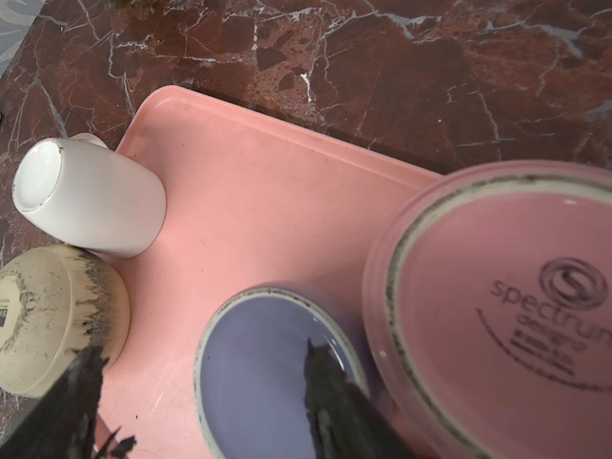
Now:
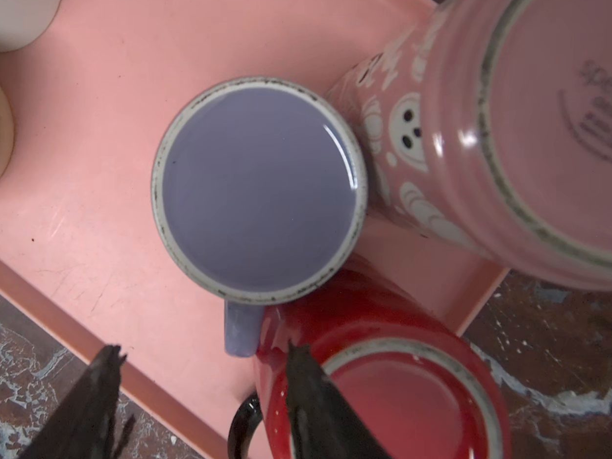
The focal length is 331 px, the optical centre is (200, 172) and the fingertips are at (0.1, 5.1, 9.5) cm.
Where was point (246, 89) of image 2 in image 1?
[255, 298]
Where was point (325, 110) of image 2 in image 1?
[317, 314]
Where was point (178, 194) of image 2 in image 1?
[214, 387]
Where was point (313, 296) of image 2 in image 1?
out of view
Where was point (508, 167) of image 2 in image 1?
[434, 385]
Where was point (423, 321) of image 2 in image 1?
out of view
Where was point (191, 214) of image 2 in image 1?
[221, 406]
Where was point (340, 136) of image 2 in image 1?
[333, 336]
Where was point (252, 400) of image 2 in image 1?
out of view
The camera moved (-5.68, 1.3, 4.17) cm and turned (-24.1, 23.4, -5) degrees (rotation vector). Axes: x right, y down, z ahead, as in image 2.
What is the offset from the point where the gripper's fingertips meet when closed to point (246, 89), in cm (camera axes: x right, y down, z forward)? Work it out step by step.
Match in image 1: (255, 298)
Lens distortion: small
Without the rotation = (255, 298) rotated by (24.1, -23.4, 5) degrees = (112, 151)
Parallax in x = 112 − 246 = -134 px
Pixels from centre = 112 − 200 = -88 px
Depth = (focal length × move right − pixels from centre × move ahead) / parallax = (331 × (-5.68) − (-88) × 4.17) / (-134) = (-1880.08 − (-366.96)) / (-134) = -1513.12 / (-134) = 11.3 cm
Right of the camera ≈ 1.6 cm
Down from the camera ≈ -2.6 cm
From the fingertips = (right, down, depth) − fingertips = (1.6, -2.6, 11.3) − (0.1, 5.1, 9.5) = (1.5, -7.7, 1.8) cm
Between the fingers? no
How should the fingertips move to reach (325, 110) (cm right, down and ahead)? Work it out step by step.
Match in image 1: (317, 314)
Lens distortion: small
Without the rotation = (317, 314) rotated by (24.1, -23.4, 5) degrees = (167, 165)
Parallax in x = 167 − 325 = -158 px
Pixels from centre = 167 − 200 = -33 px
Depth = (focal length × move right − pixels from centre × move ahead) / parallax = (331 × (-5.68) − (-33) × 4.17) / (-158) = (-1880.08 − (-137.61)) / (-158) = -1742.47 / (-158) = 11.0 cm
Right of the camera ≈ 4.1 cm
Down from the camera ≈ -1.9 cm
From the fingertips = (right, down, depth) − fingertips = (4.1, -1.9, 11.0) − (0.1, 5.1, 9.5) = (4.0, -7.0, 1.5) cm
Between the fingers? no
